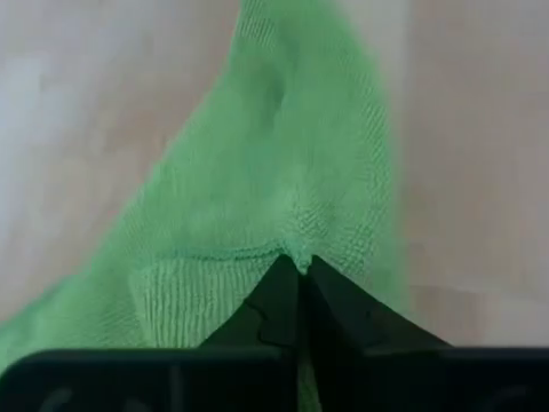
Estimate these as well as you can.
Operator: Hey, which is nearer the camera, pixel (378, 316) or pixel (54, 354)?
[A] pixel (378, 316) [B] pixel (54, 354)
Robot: [B] pixel (54, 354)
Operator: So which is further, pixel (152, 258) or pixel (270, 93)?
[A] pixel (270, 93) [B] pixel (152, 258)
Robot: [A] pixel (270, 93)
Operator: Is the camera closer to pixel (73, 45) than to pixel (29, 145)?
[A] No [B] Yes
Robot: [A] No
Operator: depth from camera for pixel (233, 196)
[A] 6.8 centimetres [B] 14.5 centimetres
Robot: [B] 14.5 centimetres
